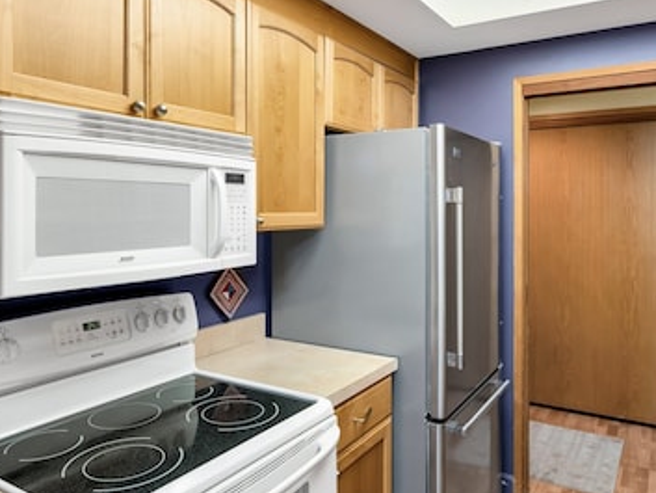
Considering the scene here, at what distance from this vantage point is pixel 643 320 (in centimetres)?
361

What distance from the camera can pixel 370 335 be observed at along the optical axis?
7.07 feet

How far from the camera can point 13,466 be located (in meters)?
1.27

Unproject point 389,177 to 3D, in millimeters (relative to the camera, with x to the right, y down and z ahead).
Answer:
(226, -255, 2073)

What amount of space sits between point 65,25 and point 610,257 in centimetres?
344

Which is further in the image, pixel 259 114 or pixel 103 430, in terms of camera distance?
pixel 259 114

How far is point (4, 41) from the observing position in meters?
1.15

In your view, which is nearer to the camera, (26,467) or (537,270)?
(26,467)

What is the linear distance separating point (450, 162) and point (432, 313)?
541mm

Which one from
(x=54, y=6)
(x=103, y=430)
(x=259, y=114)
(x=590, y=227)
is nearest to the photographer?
(x=54, y=6)

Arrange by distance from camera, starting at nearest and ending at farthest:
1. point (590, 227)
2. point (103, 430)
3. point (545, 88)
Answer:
1. point (103, 430)
2. point (545, 88)
3. point (590, 227)

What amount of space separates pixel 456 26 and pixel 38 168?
1864 mm

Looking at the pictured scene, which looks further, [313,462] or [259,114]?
[259,114]

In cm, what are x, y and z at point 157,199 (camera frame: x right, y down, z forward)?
(-42, -12, 143)

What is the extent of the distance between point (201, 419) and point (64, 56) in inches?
36.9

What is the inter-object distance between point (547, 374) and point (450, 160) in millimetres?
2475

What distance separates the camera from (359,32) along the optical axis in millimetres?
2398

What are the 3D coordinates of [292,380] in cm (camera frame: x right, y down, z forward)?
(-11, 42, 185)

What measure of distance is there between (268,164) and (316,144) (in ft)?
0.90

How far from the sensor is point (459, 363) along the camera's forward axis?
215 centimetres

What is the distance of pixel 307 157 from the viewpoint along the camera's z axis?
2050 mm

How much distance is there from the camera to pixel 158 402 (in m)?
1.65

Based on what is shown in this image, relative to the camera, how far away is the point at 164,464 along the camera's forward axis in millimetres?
1274
